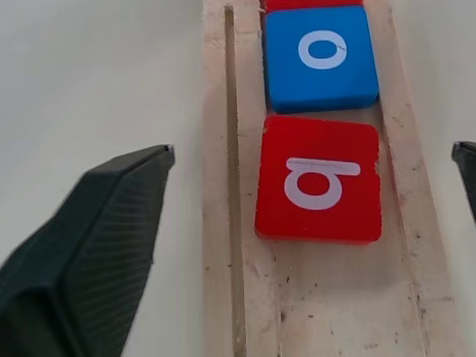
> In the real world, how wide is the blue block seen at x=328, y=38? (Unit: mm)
34 mm
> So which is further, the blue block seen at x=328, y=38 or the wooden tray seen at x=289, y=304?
The blue block
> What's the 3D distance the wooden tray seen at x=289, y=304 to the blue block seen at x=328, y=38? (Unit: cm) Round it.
8 cm
